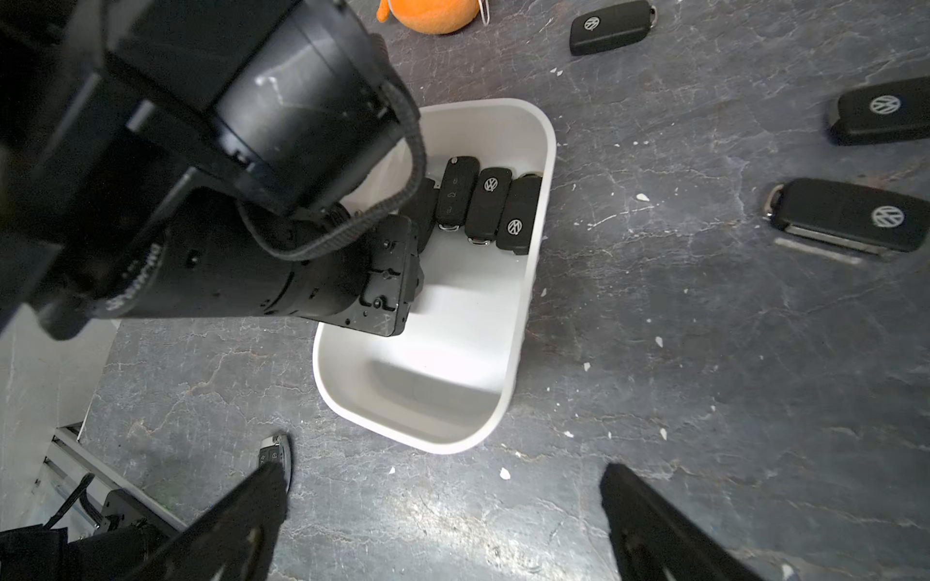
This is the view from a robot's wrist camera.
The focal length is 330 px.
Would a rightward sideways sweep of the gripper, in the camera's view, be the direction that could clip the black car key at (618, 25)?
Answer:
yes
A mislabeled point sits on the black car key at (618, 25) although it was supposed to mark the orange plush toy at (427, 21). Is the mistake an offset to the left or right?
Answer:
right
